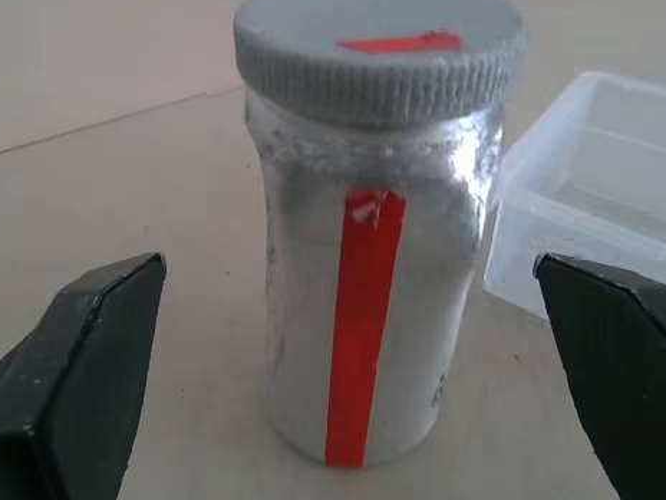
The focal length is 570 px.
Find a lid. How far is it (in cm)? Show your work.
Pixel: (360, 46)
Edges: (236, 47), (524, 47)
Span in the image = 524 - 236 = 288 px
Actual span ≈ 4.5 cm
Distance = focal length · actual span / span in the image = 570 · 4.5 / 288 = 8.9 cm
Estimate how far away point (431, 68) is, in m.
0.080
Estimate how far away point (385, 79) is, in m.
0.080
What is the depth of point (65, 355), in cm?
6.6
